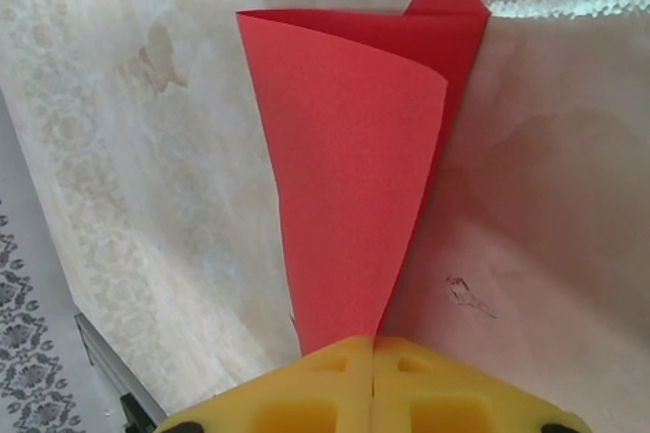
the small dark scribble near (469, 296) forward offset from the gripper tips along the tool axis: 2.7 cm
